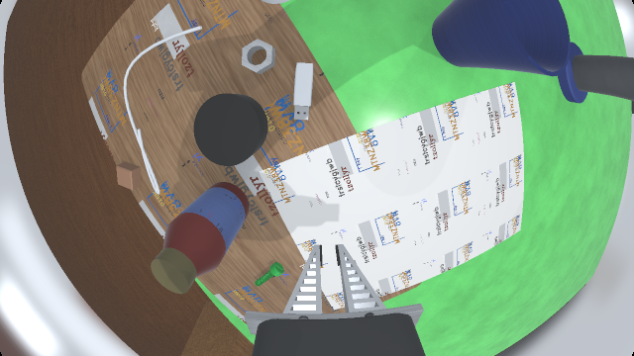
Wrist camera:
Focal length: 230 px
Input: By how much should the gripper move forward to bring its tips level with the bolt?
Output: 0.034 m
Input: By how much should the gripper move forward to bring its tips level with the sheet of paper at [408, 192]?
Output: 0.045 m
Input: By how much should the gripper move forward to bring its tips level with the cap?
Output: 0.023 m
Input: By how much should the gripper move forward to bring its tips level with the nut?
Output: 0.044 m
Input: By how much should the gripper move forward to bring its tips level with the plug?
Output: 0.040 m
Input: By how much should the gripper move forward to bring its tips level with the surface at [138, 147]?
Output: 0.054 m
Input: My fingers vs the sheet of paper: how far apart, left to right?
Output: Right: 0.082 m
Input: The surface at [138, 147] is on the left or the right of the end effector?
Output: Left
